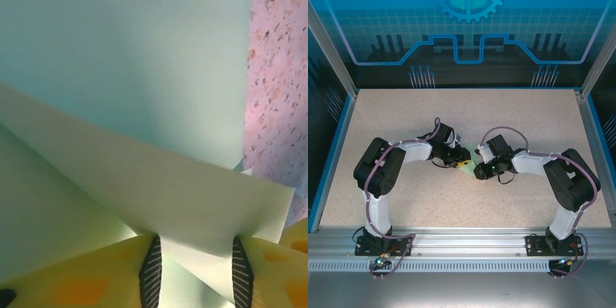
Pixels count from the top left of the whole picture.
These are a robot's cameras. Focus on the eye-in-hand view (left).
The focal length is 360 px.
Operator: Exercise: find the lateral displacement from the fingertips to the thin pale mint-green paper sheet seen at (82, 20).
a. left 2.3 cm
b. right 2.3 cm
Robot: a
